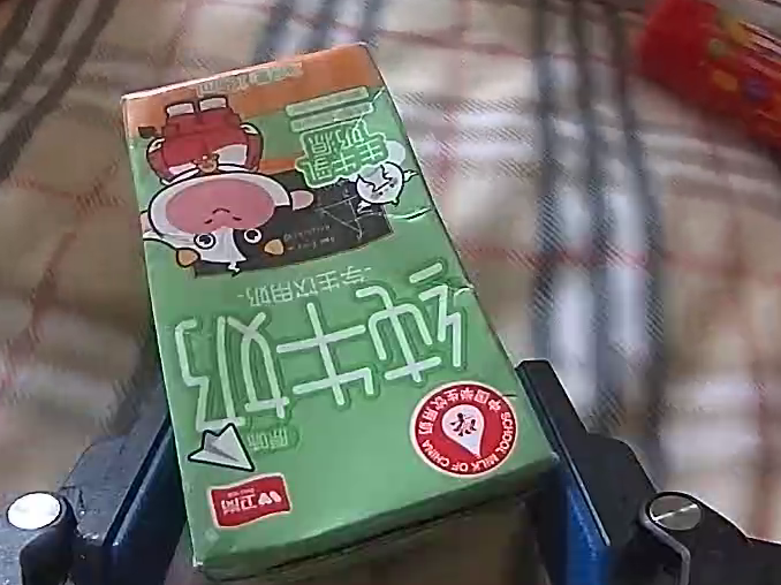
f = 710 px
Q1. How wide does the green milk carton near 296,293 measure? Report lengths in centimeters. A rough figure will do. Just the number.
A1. 4

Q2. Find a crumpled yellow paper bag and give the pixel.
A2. Not found

